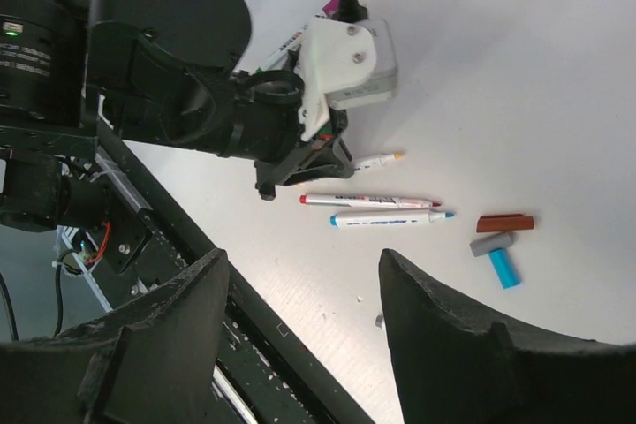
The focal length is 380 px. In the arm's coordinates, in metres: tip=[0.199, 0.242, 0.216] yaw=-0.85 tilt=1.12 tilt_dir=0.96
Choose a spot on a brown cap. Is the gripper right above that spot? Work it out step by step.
Brown cap: pixel (493, 223)
Spot straight below the gripper: (413, 267)
Error right in the picture: about 0.066 m
Error up in the picture: about 0.035 m
Picture right, in the arm's axes = (cos(yaw), sin(yaw)) = (cos(-0.85), sin(-0.85)) = (0.660, -0.751)
Picture up, in the arm's axes = (-sin(yaw), cos(yaw)) = (0.751, 0.660)
Move = error right * picture right + error up * picture up = 0.066 * (0.660, -0.751) + 0.035 * (0.751, 0.660) = (0.070, -0.026) m
New position = tip + move = (0.199, 0.242) + (0.070, -0.026) = (0.269, 0.216) m
Distance to move = sqrt(0.070^2 + (-0.026)^2) = 0.075 m
Lined up (within 0.02 m)? 0.075 >= 0.02, so no
